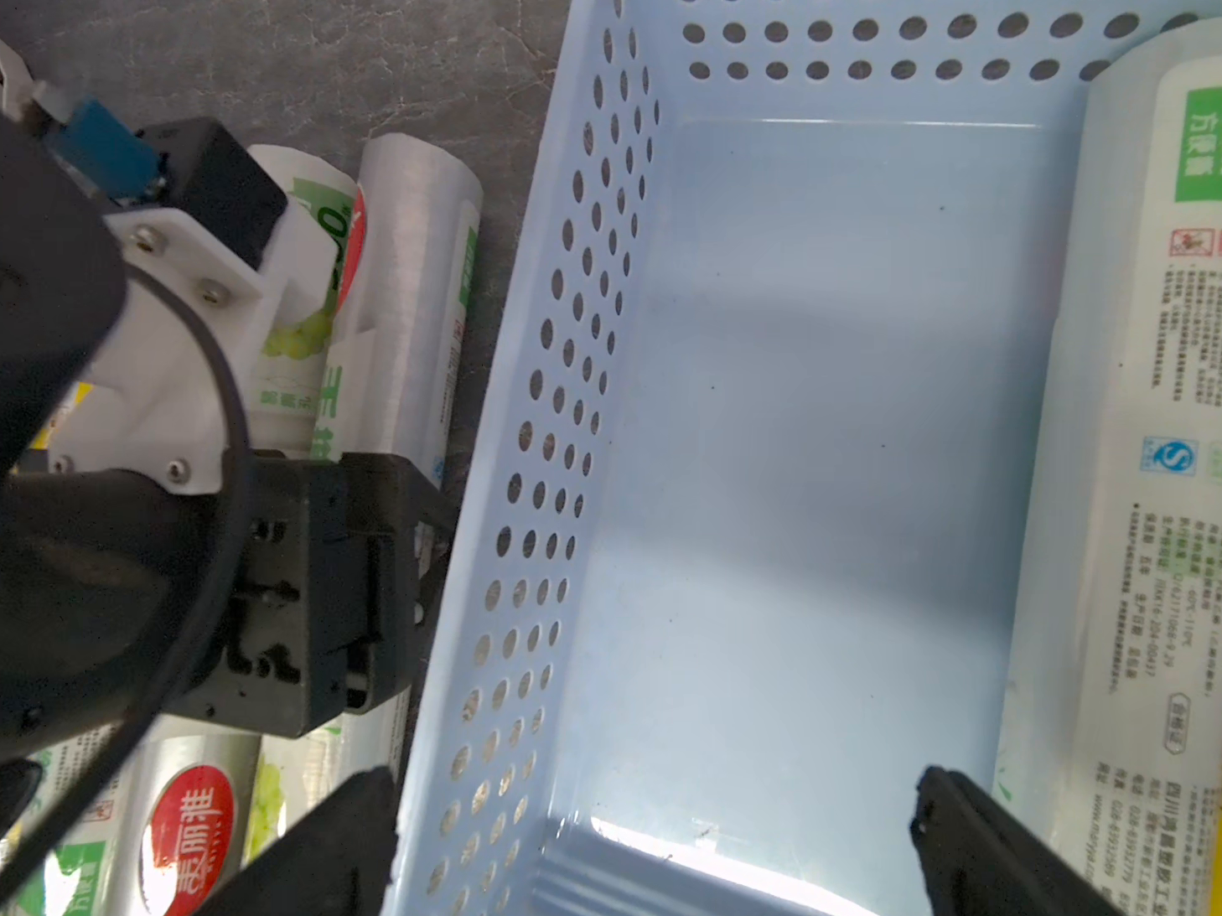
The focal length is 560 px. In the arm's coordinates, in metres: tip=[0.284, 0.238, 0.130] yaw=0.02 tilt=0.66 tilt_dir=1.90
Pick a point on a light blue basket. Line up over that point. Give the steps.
Light blue basket: pixel (722, 644)
Where the gripper would land: (723, 692)
Offset right in the image ≈ -0.001 m
Offset up in the image ≈ 0.016 m
Image right, in the arm's axes = (cos(yaw), sin(yaw)) = (cos(0.02), sin(0.02)) = (1.000, 0.020)
Image up, in the arm's axes = (-sin(yaw), cos(yaw)) = (-0.020, 1.000)
Move = offset right * image right + offset up * image up = -0.001 * (1.000, 0.020) + 0.016 * (-0.020, 1.000) = (-0.001, 0.016) m
Target = tip + move = (0.284, 0.238) + (-0.001, 0.016) = (0.283, 0.254) m
Distance to move = sqrt((-0.001)^2 + 0.016^2) = 0.016 m
Lined up before the move (within 0.02 m)? 0.016 < 0.02, so yes
